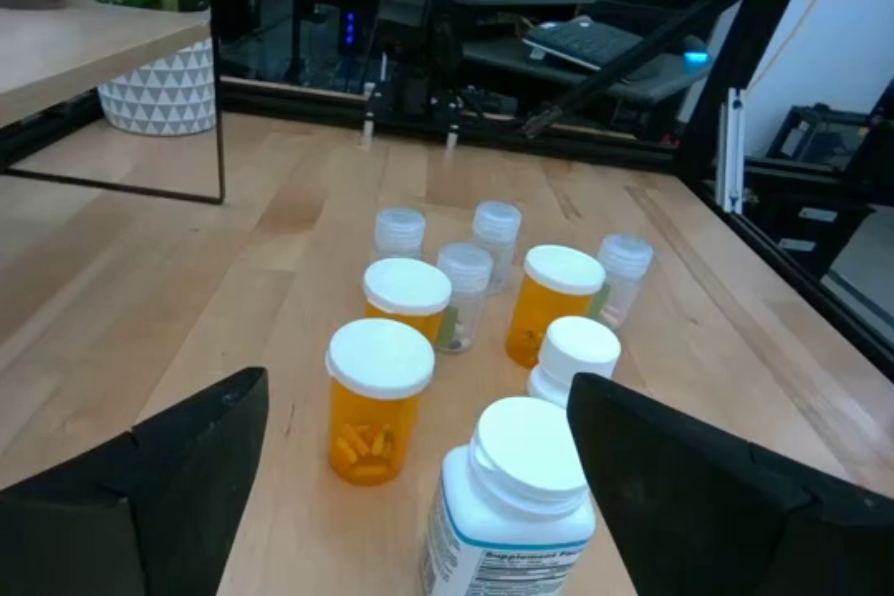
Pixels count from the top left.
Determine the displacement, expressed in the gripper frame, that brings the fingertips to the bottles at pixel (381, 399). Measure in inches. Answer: left 0.3 inches; down 2.4 inches; forward 4.1 inches
